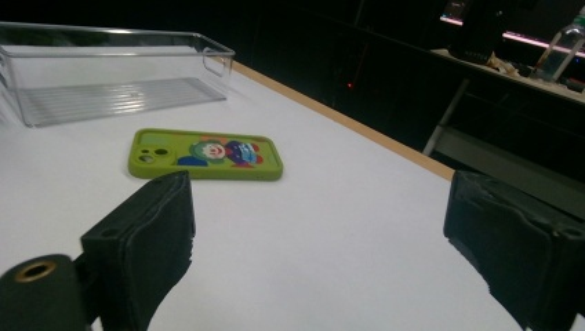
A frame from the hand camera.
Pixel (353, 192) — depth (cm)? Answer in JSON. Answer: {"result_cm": 33.8}
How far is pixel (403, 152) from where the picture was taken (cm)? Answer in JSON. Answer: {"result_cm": 50.3}
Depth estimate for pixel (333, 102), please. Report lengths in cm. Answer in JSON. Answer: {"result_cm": 202.2}
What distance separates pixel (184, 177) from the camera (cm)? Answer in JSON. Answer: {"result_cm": 8.6}
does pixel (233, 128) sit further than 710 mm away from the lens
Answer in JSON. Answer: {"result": false}
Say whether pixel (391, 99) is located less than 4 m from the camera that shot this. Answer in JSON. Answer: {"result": true}
